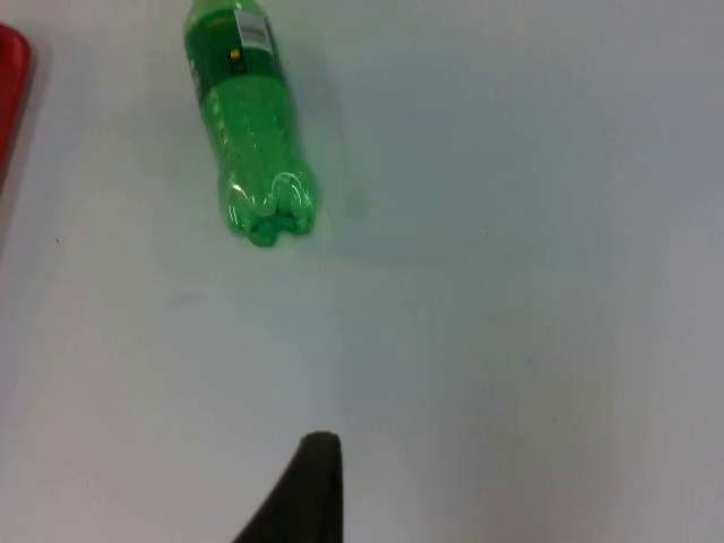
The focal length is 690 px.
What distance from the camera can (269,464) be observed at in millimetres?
398

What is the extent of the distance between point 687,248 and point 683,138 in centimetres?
8.0

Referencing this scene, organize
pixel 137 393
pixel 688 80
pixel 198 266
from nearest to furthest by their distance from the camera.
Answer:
pixel 137 393
pixel 198 266
pixel 688 80

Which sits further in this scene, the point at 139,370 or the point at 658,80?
the point at 658,80

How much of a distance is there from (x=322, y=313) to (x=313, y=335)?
1.5cm

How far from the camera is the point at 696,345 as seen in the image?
1.338ft

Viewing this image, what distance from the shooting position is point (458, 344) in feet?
1.367

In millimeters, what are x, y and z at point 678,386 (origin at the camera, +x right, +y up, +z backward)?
(182, -55, -400)

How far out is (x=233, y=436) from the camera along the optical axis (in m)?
0.405

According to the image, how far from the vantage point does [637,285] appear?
16.68 inches

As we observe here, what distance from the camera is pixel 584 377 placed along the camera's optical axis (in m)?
0.405

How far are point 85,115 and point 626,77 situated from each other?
14.93 inches

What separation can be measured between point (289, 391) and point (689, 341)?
23.8 cm

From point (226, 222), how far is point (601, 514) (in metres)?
0.272

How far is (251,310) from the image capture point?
1.420 ft

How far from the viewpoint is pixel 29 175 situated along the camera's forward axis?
479 millimetres

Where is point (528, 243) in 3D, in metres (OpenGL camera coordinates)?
(0.107, 0.030, -0.438)

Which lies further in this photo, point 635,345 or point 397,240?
point 397,240

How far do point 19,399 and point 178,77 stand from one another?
247 millimetres

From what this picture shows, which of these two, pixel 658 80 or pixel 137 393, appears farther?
pixel 658 80

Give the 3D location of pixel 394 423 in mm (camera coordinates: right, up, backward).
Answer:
(19, -77, -402)

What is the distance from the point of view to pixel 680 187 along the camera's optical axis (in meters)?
0.446

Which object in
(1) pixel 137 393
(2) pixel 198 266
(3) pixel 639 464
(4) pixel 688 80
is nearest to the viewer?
(3) pixel 639 464
